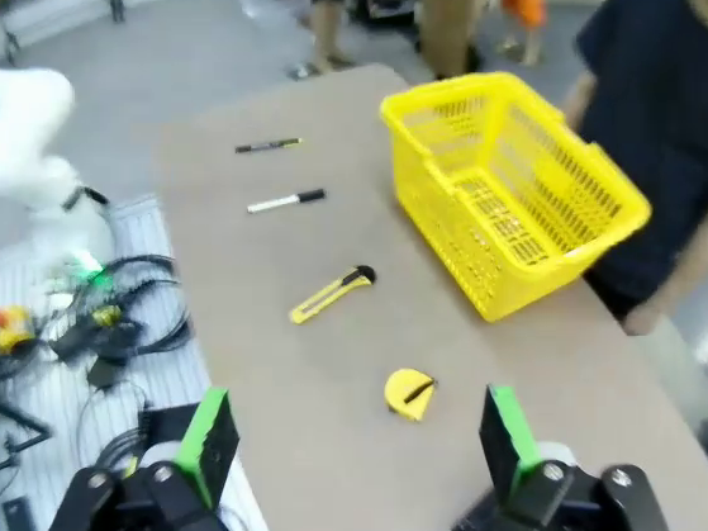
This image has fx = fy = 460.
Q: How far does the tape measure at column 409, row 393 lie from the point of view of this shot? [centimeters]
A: 56.4 cm
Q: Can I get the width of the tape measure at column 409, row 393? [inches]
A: 2.4 in
